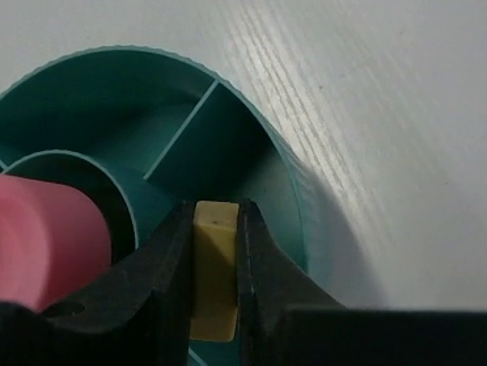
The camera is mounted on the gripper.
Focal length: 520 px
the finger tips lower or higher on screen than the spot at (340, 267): higher
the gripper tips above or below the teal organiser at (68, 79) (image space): below
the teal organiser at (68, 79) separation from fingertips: 87 millimeters
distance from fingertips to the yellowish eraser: 27 millimeters
